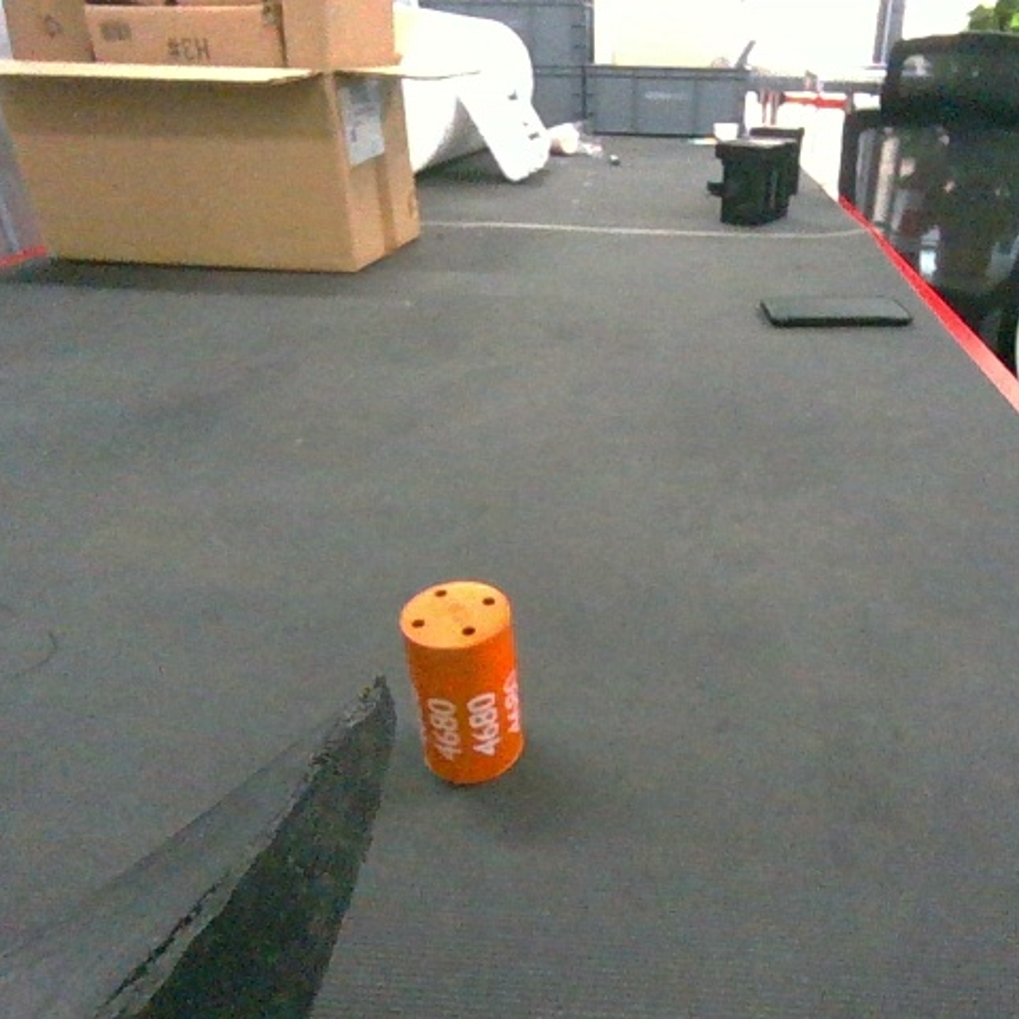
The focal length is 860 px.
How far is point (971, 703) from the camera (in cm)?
43.1
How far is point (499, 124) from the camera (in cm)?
186.0
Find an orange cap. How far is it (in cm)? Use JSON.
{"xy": [461, 684], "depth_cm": 34.5}
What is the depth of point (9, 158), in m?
1.24
